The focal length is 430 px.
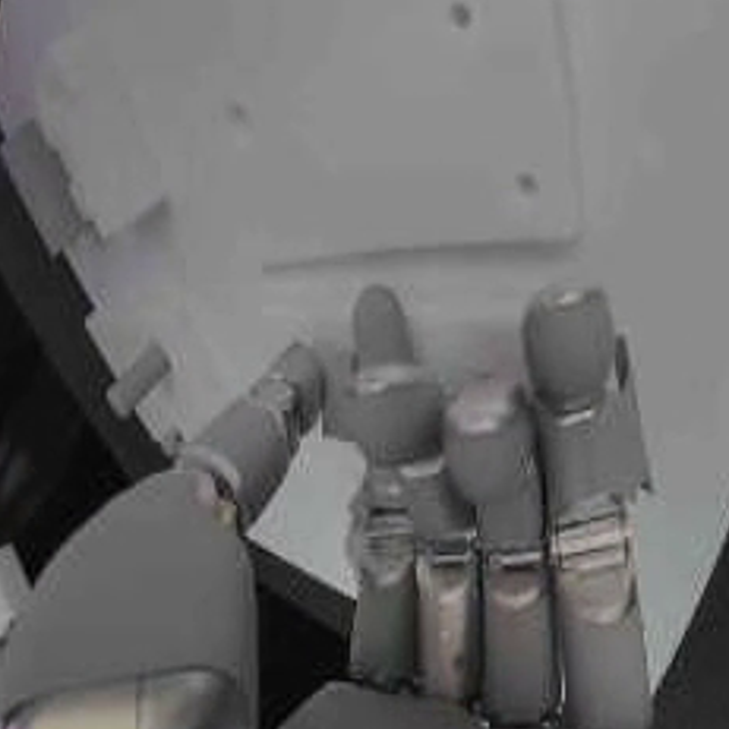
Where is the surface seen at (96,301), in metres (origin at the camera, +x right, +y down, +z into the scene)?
(-0.198, -0.043, 0.286)

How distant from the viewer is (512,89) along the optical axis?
79mm

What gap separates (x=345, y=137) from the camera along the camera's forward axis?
105 millimetres

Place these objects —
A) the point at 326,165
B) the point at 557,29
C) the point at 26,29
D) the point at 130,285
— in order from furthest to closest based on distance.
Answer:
the point at 130,285 > the point at 26,29 > the point at 326,165 > the point at 557,29

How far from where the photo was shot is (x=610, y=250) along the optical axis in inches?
3.52

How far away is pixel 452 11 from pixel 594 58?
2.8 cm

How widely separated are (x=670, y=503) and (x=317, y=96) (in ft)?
0.441

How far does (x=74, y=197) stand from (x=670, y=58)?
240 mm

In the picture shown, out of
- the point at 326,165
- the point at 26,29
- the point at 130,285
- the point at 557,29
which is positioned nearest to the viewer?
the point at 557,29

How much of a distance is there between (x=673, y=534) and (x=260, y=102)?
0.532 ft

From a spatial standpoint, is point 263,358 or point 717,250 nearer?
point 717,250

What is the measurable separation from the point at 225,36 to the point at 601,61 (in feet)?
0.317

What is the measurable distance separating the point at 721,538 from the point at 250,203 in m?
0.173

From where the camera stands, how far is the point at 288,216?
0.132m

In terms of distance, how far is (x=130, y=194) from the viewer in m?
0.158

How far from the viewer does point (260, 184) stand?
0.429 ft

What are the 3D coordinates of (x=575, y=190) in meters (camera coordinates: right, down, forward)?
(0.043, -0.030, 0.082)

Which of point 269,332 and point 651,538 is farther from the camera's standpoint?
point 269,332

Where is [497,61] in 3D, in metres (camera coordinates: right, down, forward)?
(0.026, -0.048, 0.077)

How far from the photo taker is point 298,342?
0.160 meters

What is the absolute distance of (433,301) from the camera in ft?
0.401

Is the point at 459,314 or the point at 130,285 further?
the point at 130,285

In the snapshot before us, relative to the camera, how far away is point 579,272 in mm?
96
